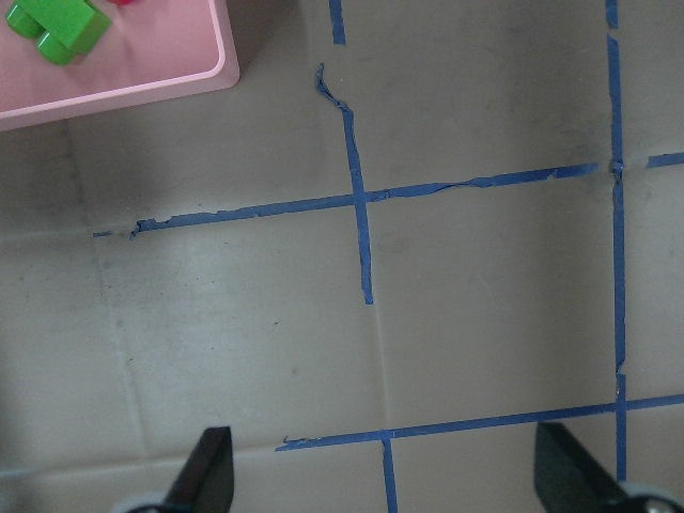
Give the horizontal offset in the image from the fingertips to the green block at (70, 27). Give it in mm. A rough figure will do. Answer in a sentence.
Compared with the fingertips, the green block at (70, 27) sits off to the side by 233 mm to the left.
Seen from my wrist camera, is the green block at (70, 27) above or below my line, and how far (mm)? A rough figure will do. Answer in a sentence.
In the gripper frame, the vertical correction needed to align with the green block at (70, 27) is 220 mm up.
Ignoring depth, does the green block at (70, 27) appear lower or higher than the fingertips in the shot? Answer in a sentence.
In the shot, the green block at (70, 27) appears higher than the fingertips.
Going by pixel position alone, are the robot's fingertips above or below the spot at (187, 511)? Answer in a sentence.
The robot's fingertips appear above the spot at (187, 511) in the image.
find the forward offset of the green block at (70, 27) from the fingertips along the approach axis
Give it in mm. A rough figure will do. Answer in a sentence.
The remaining forward travel before the fingers are even with the green block at (70, 27) is 255 mm.
